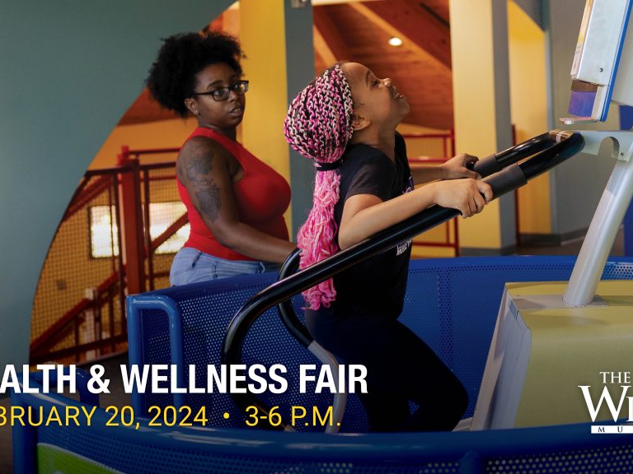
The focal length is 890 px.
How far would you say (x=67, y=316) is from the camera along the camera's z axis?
543 cm

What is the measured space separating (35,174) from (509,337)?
3198 millimetres

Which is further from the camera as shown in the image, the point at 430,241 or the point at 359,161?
the point at 430,241

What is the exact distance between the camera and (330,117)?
2.07m

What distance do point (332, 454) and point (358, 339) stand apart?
937 mm

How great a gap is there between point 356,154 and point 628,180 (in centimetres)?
62

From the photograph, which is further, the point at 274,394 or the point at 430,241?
the point at 430,241

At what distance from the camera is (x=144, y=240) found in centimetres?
573

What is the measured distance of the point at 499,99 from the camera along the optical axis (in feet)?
28.1

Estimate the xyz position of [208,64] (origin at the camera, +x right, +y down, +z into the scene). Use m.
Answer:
(-0.37, -0.59, 3.06)

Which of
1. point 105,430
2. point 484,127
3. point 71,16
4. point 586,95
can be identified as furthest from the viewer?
point 484,127

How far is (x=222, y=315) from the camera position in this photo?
101 inches

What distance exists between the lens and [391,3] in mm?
10225

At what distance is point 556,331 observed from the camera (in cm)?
178

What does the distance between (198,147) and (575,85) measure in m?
1.35

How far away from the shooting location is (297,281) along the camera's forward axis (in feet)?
6.01

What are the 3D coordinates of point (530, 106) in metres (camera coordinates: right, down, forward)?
(2.30, -1.40, 9.54)

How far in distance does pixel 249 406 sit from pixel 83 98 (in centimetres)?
294

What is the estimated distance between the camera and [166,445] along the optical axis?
1.26 metres

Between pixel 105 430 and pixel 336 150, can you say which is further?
pixel 336 150

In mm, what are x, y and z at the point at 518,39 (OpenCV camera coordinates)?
(2186, -2141, 9646)

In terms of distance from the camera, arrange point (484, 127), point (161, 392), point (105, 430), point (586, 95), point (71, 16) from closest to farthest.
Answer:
point (105, 430), point (586, 95), point (161, 392), point (71, 16), point (484, 127)

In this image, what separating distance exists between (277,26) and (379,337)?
4.20 meters
